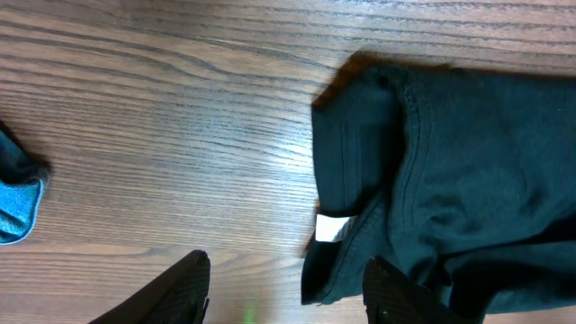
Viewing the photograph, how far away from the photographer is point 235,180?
185mm

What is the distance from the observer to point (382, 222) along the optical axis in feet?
0.604

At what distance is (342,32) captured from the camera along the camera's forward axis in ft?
0.436

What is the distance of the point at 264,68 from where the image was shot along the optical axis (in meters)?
0.142

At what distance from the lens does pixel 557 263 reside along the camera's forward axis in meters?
0.199

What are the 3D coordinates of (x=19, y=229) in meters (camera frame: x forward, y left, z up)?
(0.167, 0.155, -0.038)

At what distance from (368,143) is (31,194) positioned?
0.616 ft

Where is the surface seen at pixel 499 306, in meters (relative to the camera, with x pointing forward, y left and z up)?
(0.208, -0.151, -0.103)

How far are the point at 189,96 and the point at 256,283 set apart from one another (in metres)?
0.184

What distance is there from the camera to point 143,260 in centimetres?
23.5

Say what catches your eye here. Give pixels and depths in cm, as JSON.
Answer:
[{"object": "white label", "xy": [335, 228], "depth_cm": 20.5}]

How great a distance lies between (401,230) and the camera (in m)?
0.179

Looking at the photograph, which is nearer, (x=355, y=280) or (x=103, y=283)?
(x=355, y=280)

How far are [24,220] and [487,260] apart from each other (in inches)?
11.69

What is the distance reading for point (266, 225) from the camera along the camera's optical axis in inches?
8.42

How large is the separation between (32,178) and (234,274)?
0.158 m

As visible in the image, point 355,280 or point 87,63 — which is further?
point 355,280

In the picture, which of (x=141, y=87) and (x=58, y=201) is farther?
(x=58, y=201)
